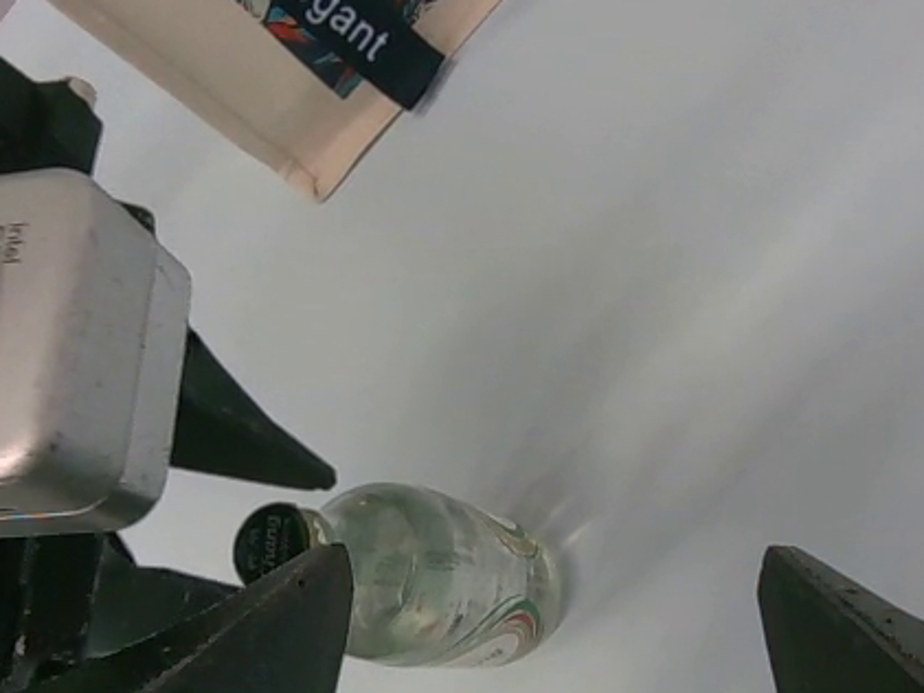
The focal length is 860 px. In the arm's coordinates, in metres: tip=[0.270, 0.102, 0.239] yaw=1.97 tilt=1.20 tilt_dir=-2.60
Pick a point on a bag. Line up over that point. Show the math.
Bag: at (275, 31)
Spot straight below the gripper: (744, 650)
Gap right in the image ≈ -0.200 m
Gap up in the image ≈ 0.303 m
Image right, in the arm's axes = (cos(yaw), sin(yaw)) = (cos(1.97), sin(1.97)) = (-0.389, 0.921)
Image up, in the arm's axes = (-sin(yaw), cos(yaw)) = (-0.921, -0.389)
Move = gap right · image right + gap up · image up = -0.200 · (-0.389, 0.921) + 0.303 · (-0.921, -0.389) = (-0.201, -0.302) m
Target = tip + move = (0.270, 0.102) + (-0.201, -0.302) = (0.069, -0.200) m
Length of the move = √((-0.201)² + (-0.302)²) = 0.363 m
Already lined up (within 0.02 m)? 0.363 ≥ 0.02, so no
